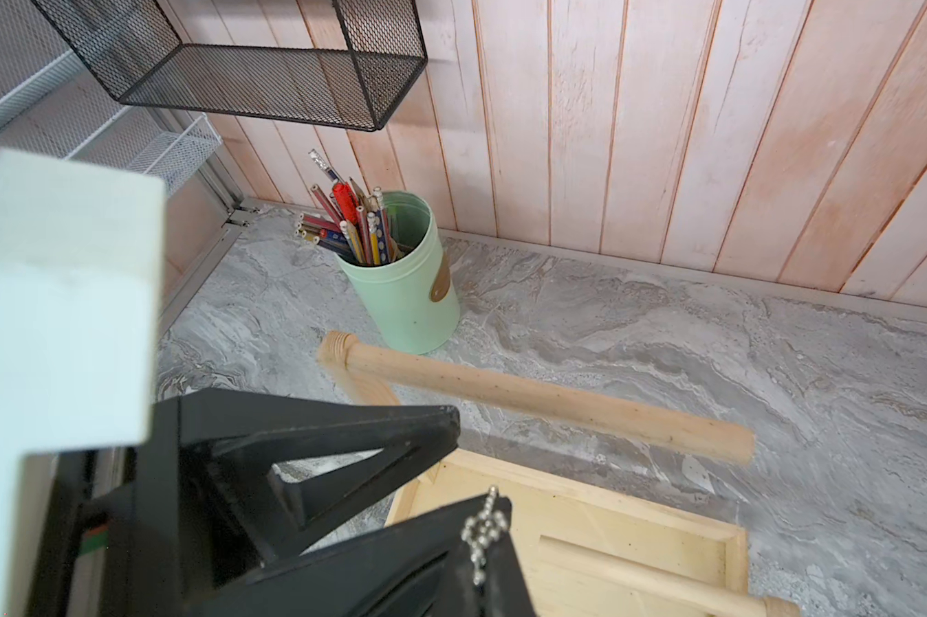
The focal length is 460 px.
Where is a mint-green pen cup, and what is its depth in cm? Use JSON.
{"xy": [407, 293], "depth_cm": 47.4}
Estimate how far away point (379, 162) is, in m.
0.638
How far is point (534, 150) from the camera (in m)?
0.534
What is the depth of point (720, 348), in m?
0.513
